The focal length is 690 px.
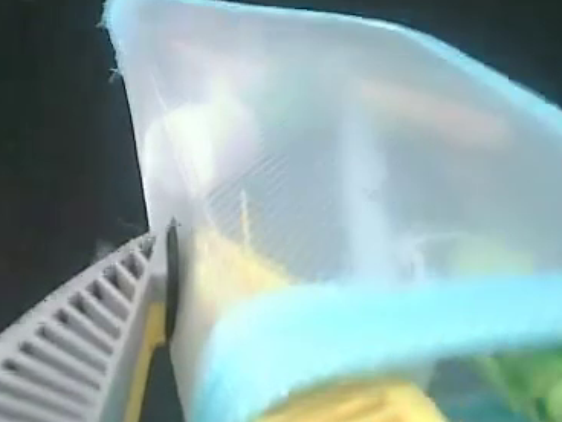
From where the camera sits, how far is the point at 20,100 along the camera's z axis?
1.207ft

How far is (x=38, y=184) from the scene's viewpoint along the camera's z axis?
1.155 feet

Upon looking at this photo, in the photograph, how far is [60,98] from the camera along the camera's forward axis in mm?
367

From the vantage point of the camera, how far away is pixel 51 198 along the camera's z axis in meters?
0.349

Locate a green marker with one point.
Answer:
[556, 387]

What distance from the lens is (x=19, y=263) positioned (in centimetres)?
33.5

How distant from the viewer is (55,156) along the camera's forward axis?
0.357 meters
